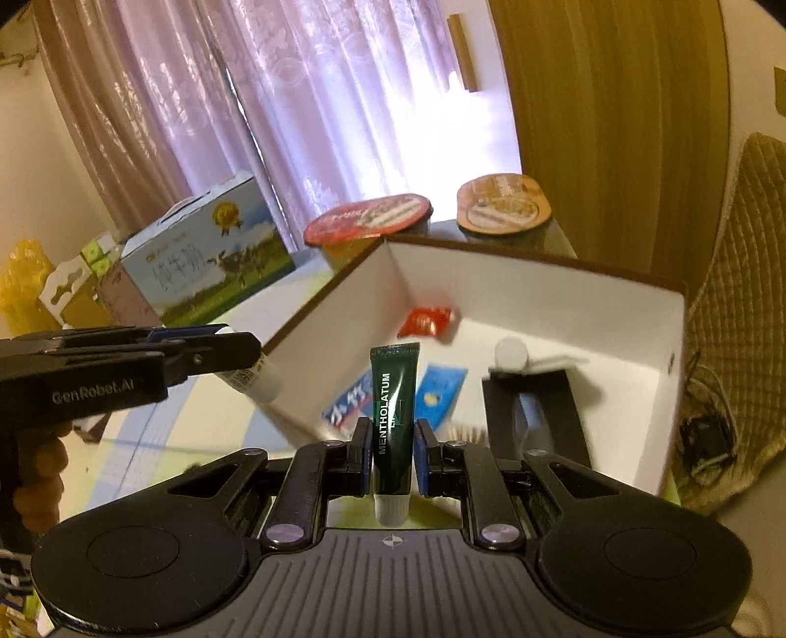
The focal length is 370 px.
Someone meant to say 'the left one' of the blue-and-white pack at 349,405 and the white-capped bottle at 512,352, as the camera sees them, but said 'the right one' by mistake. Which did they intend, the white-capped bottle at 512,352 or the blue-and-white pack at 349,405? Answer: The blue-and-white pack
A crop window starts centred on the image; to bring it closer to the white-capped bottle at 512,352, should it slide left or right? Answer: Right
